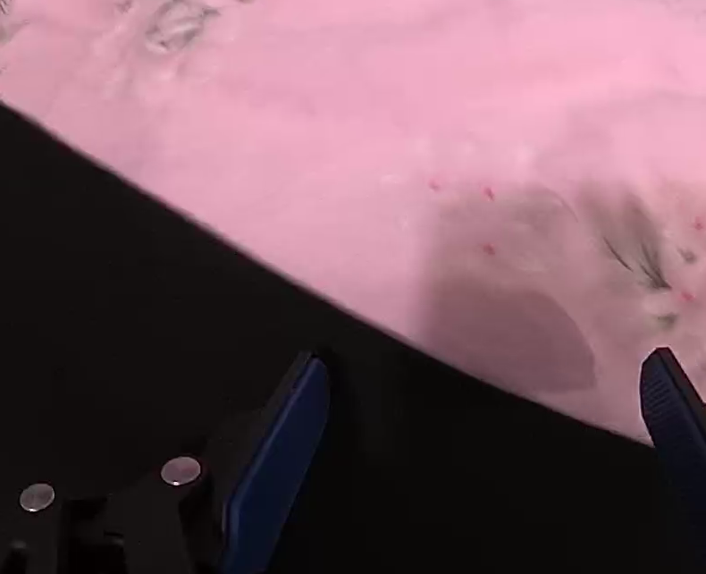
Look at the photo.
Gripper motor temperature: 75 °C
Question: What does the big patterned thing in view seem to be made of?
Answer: Soft fabric

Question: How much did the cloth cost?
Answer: I can't tell its price from a photo.

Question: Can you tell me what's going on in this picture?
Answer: A gripper with two blue-faced fingers is held over a pink cloth with a floral pattern, which lies against a black area.

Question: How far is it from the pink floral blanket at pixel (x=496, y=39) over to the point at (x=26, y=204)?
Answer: Roughly 6.0 inches.

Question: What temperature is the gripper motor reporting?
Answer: 75 °C

